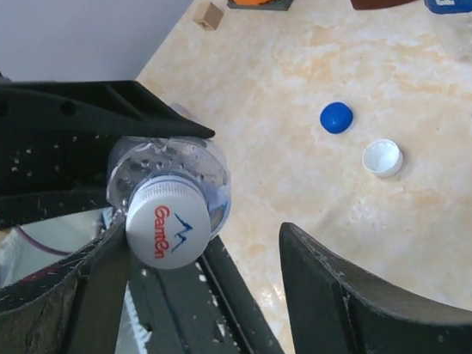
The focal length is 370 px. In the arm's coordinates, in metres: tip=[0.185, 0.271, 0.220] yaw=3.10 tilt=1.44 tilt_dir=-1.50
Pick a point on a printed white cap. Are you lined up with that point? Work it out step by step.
Printed white cap: pixel (168, 224)
Spot straight below the gripper: (385, 309)
Error right in the image ≈ -0.002 m
Error up in the image ≈ -0.003 m
Image right, in the arm's axes = (cos(yaw), sin(yaw)) = (cos(3.10), sin(3.10)) = (-0.999, 0.042)
Image up, in the arm's axes = (-sin(yaw), cos(yaw)) = (-0.042, -0.999)
Move = error right × image right + error up × image up = -0.002 × (-0.999, 0.042) + (-0.003) × (-0.042, -0.999) = (0.002, 0.003) m
Target = tip + move = (0.185, 0.271) + (0.002, 0.003) = (0.187, 0.274) m
Length of the move = √(0.002² + 0.003²) = 0.004 m
Lined up (within 0.02 m)? 0.004 < 0.02, so yes
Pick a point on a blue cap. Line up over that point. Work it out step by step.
Blue cap: pixel (337, 119)
Spot straight below the gripper: (385, 309)
Error right in the image ≈ 0.000 m
Error up in the image ≈ 0.175 m
Image right, in the arm's axes = (cos(yaw), sin(yaw)) = (cos(3.10), sin(3.10)) = (-0.999, 0.042)
Image up, in the arm's axes = (-sin(yaw), cos(yaw)) = (-0.042, -0.999)
Move = error right × image right + error up × image up = 0.000 × (-0.999, 0.042) + 0.175 × (-0.042, -0.999) = (-0.007, -0.175) m
Target = tip + move = (0.185, 0.271) + (-0.007, -0.175) = (0.178, 0.096) m
Length of the move = √((-0.007)² + (-0.175)²) = 0.175 m
Lined up already (within 0.02 m)? 0.175 ≥ 0.02, so no
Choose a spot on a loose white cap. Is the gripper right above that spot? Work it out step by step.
Loose white cap: pixel (381, 158)
Spot straight below the gripper: (385, 309)
Error right in the image ≈ 0.027 m
Error up in the image ≈ 0.123 m
Image right, in the arm's axes = (cos(yaw), sin(yaw)) = (cos(3.10), sin(3.10)) = (-0.999, 0.042)
Image up, in the arm's axes = (-sin(yaw), cos(yaw)) = (-0.042, -0.999)
Move = error right × image right + error up × image up = 0.027 × (-0.999, 0.042) + 0.123 × (-0.042, -0.999) = (-0.032, -0.122) m
Target = tip + move = (0.185, 0.271) + (-0.032, -0.122) = (0.153, 0.149) m
Length of the move = √((-0.032)² + (-0.122)²) = 0.126 m
Lined up (within 0.02 m)? 0.126 ≥ 0.02, so no
